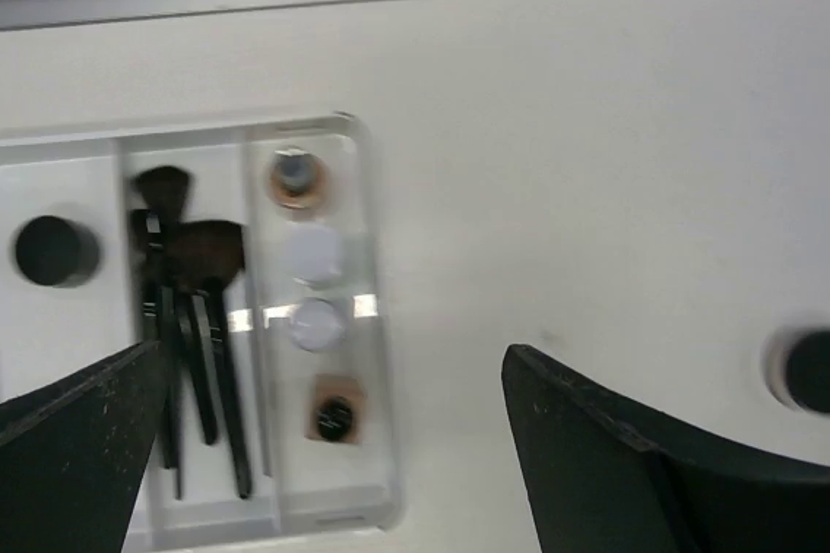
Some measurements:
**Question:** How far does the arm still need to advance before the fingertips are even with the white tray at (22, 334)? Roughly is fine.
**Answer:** The forward distance from the fingertips along the gripper's axis to the white tray at (22, 334) is 14 centimeters.

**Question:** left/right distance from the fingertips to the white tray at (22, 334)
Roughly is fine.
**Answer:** Taken left-right from the claw, the white tray at (22, 334) is located 22 centimeters to the left.

